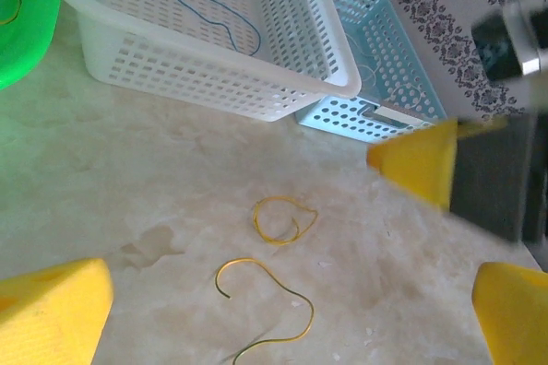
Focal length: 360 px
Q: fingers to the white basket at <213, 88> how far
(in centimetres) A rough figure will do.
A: 25 cm away.
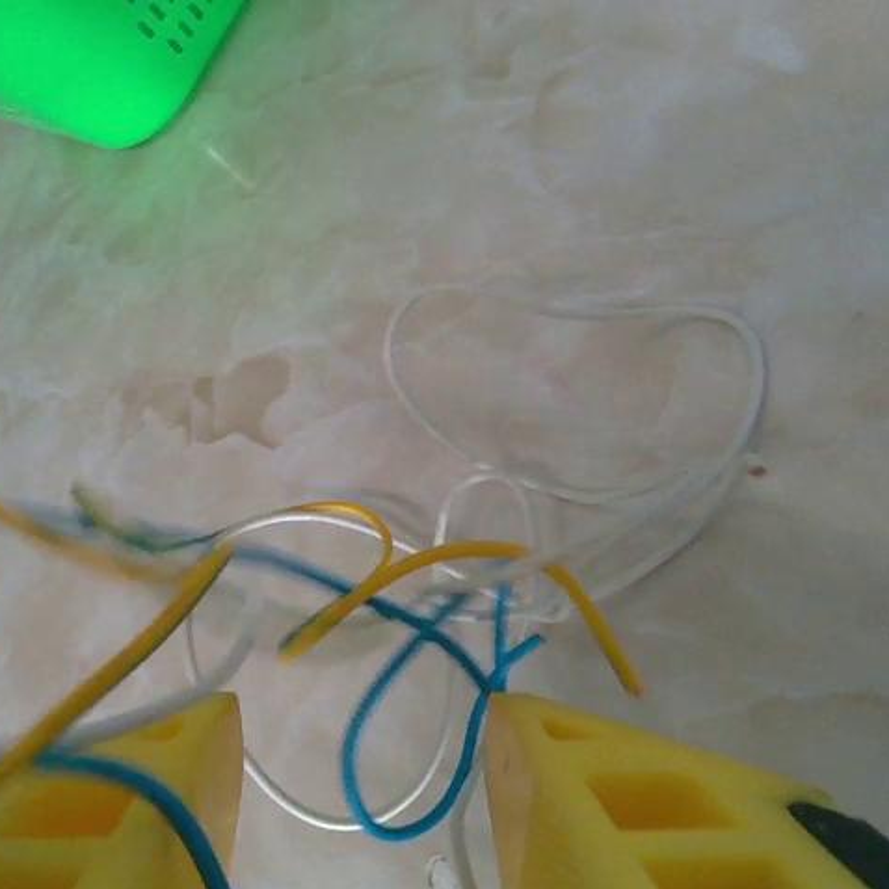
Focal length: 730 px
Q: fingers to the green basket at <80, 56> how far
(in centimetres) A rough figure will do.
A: 25 cm away.
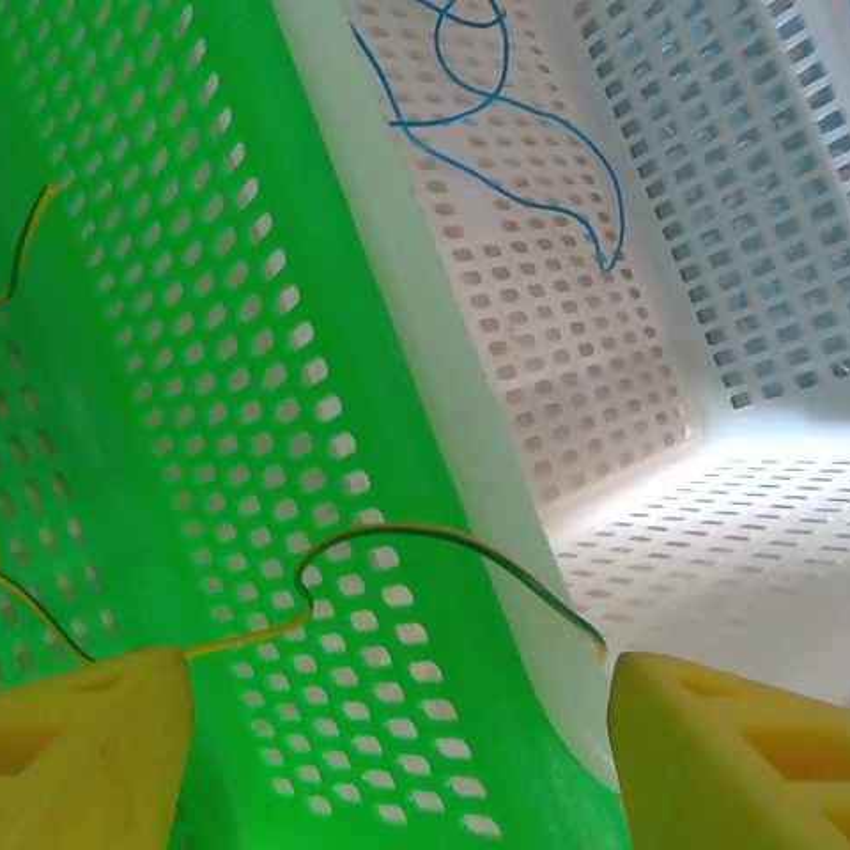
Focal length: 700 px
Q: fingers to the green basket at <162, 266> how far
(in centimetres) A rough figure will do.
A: 11 cm away.
